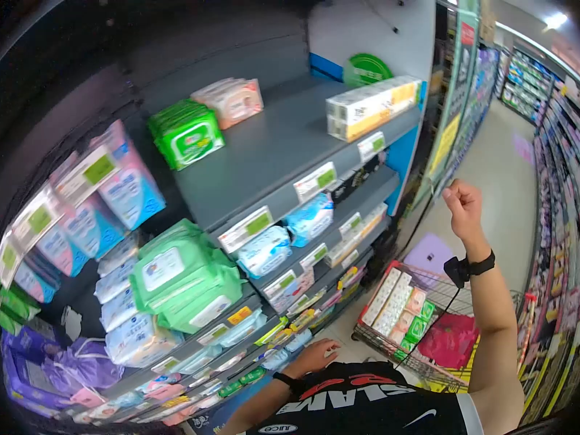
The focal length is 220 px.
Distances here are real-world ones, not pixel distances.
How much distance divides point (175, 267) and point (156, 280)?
4.9 cm

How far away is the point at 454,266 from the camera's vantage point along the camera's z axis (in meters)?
0.328

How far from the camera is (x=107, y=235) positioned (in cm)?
29.2

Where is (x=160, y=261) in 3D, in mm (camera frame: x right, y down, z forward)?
(-249, 88, 374)

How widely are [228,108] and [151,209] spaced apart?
0.268 m

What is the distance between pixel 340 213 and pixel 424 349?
2.852 ft

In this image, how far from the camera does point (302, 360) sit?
1.654 feet

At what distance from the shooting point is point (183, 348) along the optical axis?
404 millimetres

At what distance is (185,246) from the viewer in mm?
392

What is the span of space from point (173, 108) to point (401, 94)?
530 mm

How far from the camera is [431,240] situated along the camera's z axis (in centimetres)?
124.5

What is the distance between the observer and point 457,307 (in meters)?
0.836

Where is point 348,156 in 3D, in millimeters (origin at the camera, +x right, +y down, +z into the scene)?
(104, -108, 376)

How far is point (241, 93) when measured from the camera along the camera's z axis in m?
0.432

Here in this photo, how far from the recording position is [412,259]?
3.887ft

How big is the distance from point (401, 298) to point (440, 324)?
1.046ft

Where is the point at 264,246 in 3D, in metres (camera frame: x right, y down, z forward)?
(-0.053, 0.062, 0.461)
